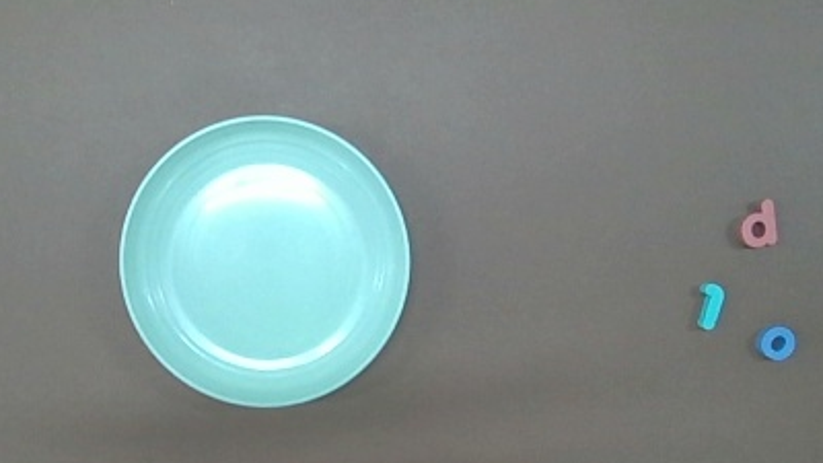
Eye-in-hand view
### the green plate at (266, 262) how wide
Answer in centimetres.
About 19.7 centimetres, judging by the image.

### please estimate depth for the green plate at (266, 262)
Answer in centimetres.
56.2 centimetres, roughly.

